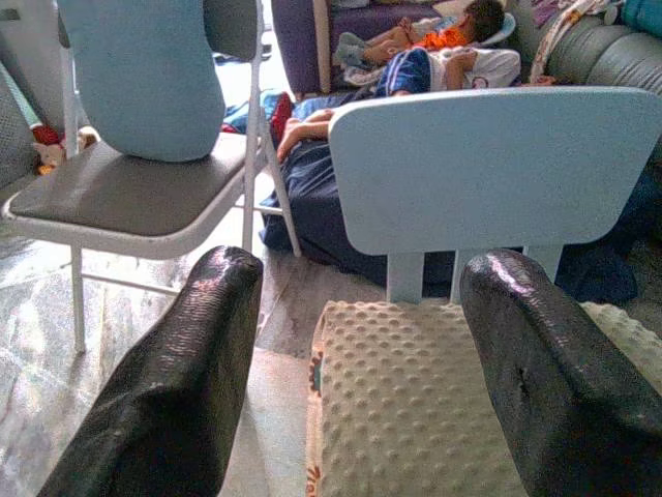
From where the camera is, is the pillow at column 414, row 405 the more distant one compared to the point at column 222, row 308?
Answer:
yes
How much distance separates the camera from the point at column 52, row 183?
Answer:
76.4cm
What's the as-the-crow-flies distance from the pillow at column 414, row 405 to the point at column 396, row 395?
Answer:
2.0cm
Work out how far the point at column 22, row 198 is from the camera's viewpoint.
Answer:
73.3cm
